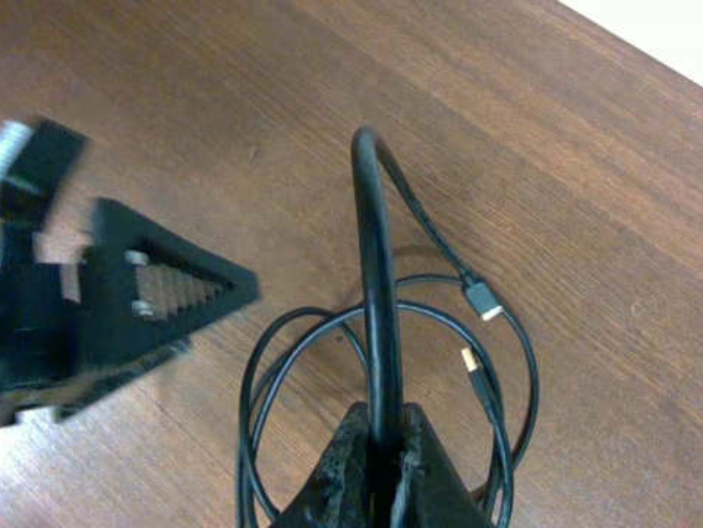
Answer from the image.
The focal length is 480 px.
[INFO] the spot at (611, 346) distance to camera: 0.345 m.
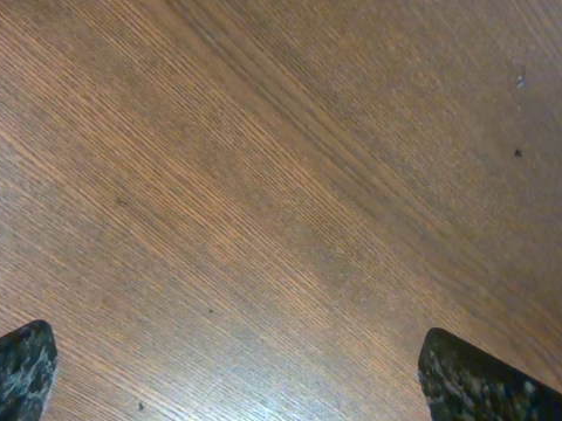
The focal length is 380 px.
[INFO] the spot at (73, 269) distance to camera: 0.196 m.
